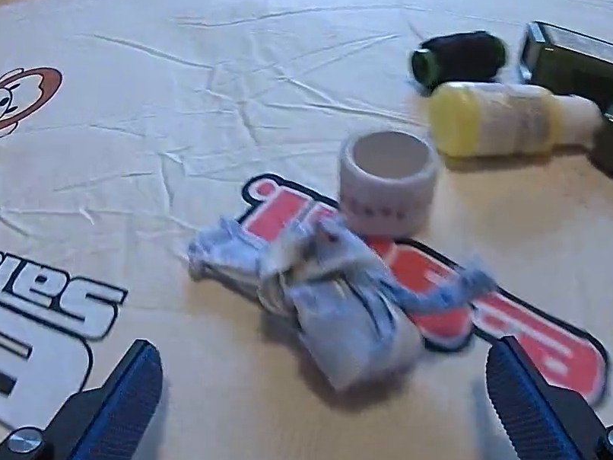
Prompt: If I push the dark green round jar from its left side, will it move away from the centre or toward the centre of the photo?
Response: away from the centre

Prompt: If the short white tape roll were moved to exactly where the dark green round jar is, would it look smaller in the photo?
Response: yes

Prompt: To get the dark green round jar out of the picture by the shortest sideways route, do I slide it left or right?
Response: right

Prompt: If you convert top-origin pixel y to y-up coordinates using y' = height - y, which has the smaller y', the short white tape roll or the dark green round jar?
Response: the short white tape roll

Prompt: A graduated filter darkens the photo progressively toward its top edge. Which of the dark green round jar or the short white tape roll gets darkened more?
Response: the dark green round jar

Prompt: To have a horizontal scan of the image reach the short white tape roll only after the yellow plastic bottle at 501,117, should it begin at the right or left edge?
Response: right

